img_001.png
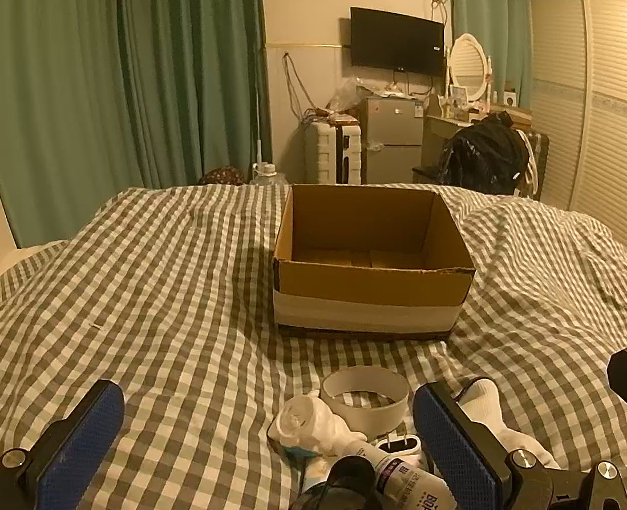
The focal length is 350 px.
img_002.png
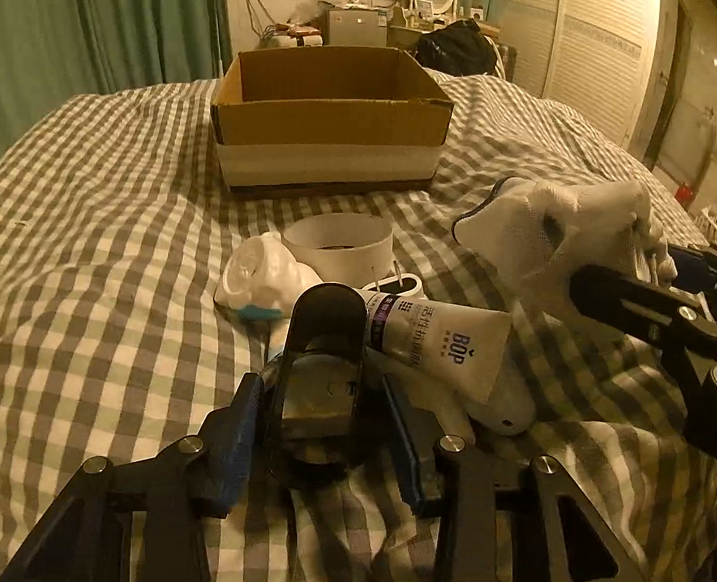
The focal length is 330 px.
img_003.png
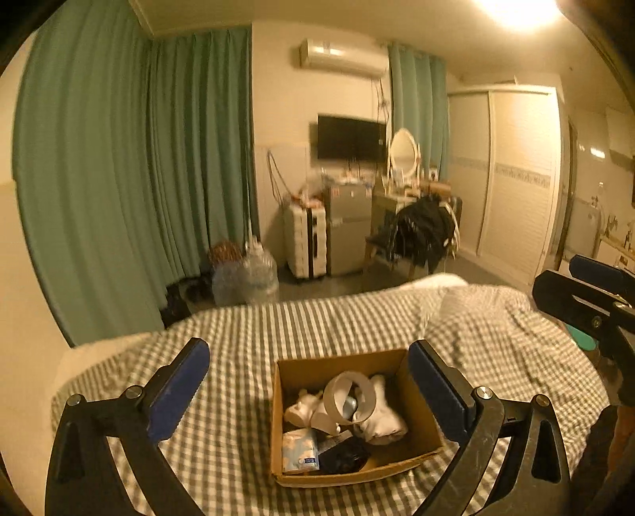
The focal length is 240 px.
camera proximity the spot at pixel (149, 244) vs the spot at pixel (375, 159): the spot at pixel (149, 244)
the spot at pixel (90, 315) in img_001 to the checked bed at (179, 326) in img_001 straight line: 0.087 meters
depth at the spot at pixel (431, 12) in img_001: 2.009 meters
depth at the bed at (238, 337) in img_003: 0.476 meters
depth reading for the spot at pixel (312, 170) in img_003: 2.041 meters
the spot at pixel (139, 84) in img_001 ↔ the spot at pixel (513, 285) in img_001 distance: 2.259 meters
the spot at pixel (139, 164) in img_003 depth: 1.387 meters
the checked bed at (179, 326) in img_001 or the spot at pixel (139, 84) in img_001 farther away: the spot at pixel (139, 84) in img_001
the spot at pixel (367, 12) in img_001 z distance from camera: 1.899 meters
